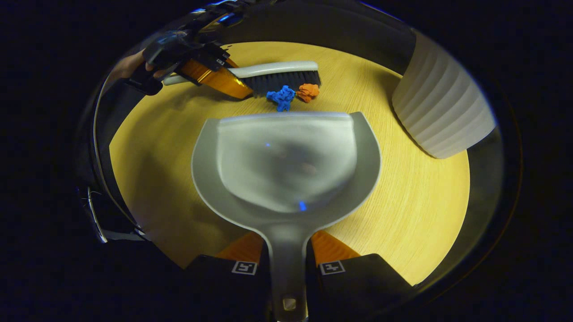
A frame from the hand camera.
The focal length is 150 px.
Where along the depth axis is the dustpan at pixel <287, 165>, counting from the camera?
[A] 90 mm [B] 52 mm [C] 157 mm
C
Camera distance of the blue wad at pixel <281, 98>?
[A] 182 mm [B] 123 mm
A
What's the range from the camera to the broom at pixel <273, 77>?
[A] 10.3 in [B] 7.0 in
B
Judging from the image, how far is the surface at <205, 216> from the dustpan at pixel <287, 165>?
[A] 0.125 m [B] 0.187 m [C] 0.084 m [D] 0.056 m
A
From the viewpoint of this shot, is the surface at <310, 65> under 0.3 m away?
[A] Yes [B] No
A
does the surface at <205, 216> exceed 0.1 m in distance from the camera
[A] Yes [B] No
A
